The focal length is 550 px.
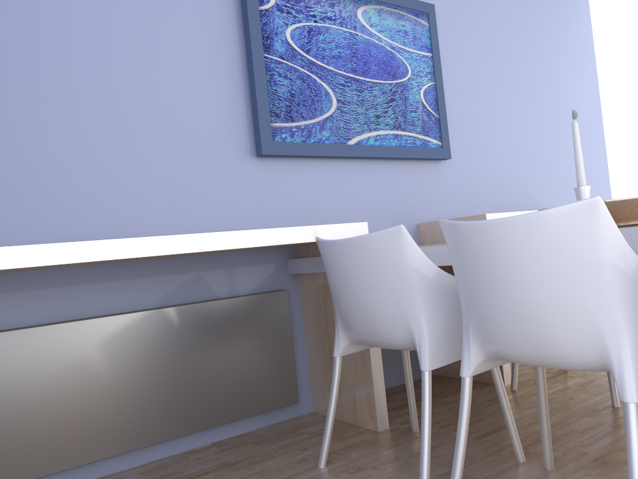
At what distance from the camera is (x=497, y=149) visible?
3.55 meters

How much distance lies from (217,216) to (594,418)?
170 cm

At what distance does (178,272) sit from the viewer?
2.26 metres

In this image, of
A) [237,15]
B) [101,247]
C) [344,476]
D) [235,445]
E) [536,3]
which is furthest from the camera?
[536,3]

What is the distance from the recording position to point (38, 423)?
1.85 m

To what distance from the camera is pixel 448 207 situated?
10.6 ft

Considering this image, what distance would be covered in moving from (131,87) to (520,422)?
2.02m

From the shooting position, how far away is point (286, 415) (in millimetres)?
2498

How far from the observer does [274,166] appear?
2.57 meters

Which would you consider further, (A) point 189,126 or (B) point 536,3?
(B) point 536,3

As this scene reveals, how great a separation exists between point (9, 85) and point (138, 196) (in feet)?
1.92

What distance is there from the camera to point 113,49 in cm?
218

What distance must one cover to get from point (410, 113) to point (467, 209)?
0.71 metres

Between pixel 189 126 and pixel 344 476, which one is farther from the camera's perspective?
pixel 189 126

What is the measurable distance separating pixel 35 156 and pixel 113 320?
0.65m

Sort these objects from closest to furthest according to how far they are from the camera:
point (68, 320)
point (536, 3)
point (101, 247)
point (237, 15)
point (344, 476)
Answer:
point (101, 247) < point (344, 476) < point (68, 320) < point (237, 15) < point (536, 3)

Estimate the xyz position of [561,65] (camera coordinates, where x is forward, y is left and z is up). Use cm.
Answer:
(408, -179, 128)

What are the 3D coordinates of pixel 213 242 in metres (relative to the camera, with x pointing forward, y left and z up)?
(1.86, 0.36, -0.01)

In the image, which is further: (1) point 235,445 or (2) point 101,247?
(1) point 235,445

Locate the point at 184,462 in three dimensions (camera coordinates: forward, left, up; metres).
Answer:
(2.09, 0.51, -0.84)

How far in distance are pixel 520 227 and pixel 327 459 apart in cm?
118

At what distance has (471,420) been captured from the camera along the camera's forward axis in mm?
2233

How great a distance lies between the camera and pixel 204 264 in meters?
2.32
